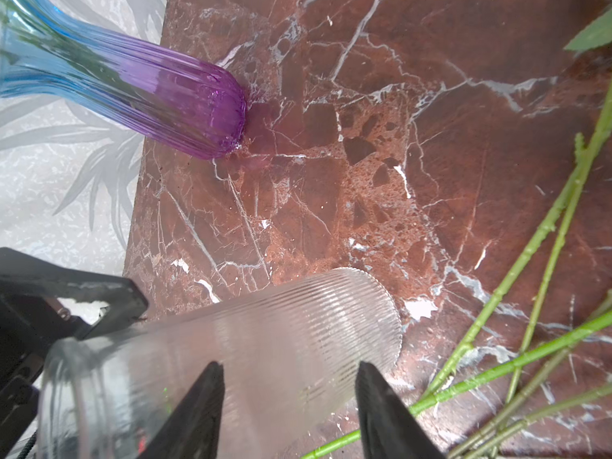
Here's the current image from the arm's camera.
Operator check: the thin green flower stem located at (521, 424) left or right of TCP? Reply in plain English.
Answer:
Right for the thin green flower stem located at (521, 424).
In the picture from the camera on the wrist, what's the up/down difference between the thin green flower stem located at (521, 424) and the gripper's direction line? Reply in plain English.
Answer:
Looks like 8.9cm down.
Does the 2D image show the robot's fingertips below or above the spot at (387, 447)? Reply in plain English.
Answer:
The robot's fingertips appear above the spot at (387, 447) in the 2D image.
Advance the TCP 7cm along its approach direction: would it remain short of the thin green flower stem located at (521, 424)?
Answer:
No
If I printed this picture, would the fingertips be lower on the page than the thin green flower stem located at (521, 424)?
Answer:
No.
